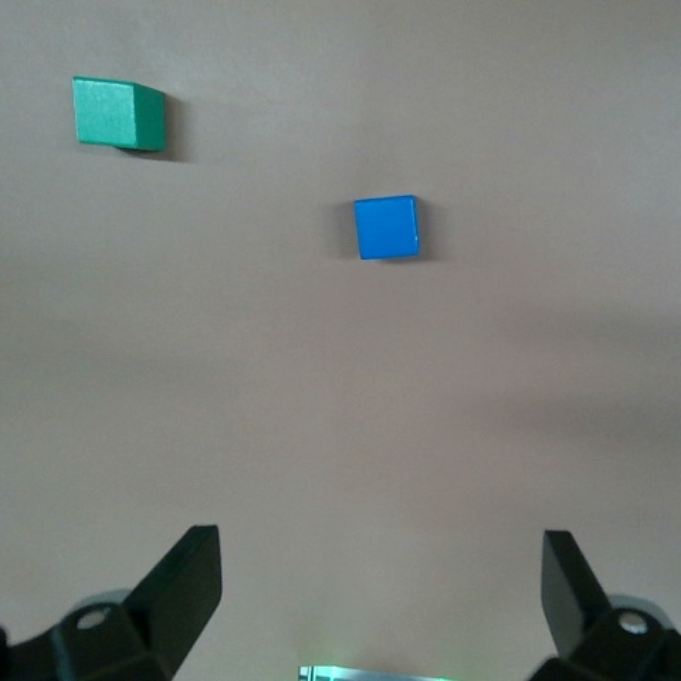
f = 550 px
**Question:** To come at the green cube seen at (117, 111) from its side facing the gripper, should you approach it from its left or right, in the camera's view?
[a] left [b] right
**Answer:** [b] right

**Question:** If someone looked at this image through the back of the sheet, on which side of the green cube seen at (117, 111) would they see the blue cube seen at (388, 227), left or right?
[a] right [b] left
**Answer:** [b] left

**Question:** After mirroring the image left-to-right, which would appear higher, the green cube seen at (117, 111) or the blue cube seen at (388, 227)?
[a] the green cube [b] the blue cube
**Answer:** [a] the green cube

